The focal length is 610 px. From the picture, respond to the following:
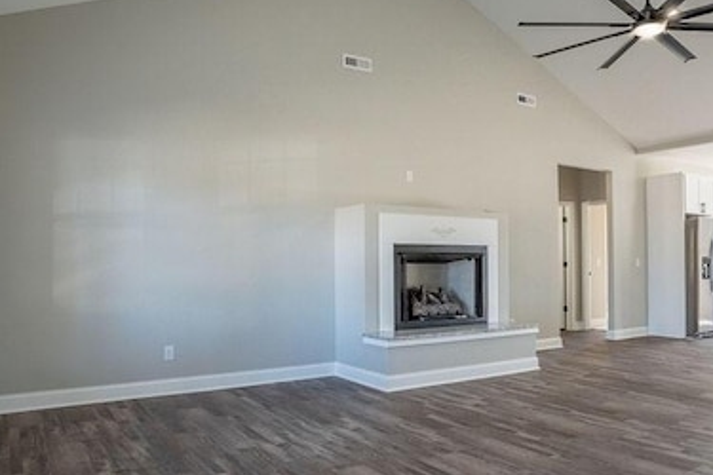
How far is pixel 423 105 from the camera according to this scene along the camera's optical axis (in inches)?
270

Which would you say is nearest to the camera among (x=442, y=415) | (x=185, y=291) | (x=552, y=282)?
(x=442, y=415)

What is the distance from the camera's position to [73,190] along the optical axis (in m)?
5.14

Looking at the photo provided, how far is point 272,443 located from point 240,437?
0.90ft

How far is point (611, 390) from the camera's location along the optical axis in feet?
17.0

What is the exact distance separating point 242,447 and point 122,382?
1.87 metres

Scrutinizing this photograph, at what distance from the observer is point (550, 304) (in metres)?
7.83

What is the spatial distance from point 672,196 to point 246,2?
256 inches

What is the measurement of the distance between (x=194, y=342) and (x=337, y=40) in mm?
3265

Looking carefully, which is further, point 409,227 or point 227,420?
point 409,227

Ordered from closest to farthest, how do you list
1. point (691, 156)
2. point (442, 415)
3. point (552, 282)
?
point (442, 415), point (552, 282), point (691, 156)

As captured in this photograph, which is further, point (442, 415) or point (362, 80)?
point (362, 80)

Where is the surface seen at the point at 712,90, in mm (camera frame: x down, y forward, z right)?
(-1753, 7005, 4232)

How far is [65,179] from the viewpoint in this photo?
5121 mm

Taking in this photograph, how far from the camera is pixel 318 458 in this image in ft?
11.7

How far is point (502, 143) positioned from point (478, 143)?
1.38 feet

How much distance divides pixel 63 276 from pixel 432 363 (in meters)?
3.19

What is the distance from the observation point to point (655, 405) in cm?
458

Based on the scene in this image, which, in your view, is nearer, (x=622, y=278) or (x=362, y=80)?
(x=362, y=80)

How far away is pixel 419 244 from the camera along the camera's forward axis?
603 centimetres

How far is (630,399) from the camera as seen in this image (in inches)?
189

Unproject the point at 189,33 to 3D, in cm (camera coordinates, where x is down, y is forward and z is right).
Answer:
(-179, 561, -145)

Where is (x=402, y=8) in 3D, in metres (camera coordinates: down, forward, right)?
(-2.49, 6.74, 0.51)
